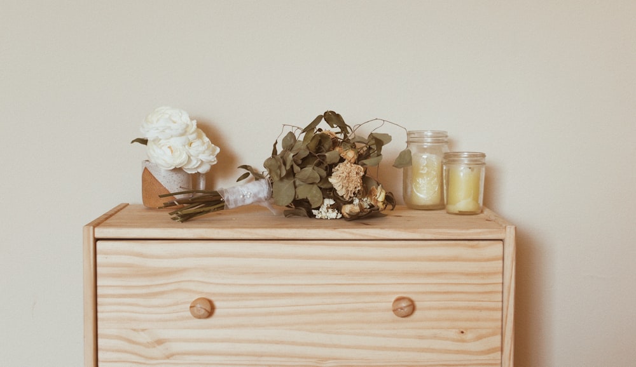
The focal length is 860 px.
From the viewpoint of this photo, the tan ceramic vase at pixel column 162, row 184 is 134 centimetres away.
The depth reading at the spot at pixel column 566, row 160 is 150 centimetres.
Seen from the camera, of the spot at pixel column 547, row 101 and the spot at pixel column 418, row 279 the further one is the spot at pixel column 547, row 101.
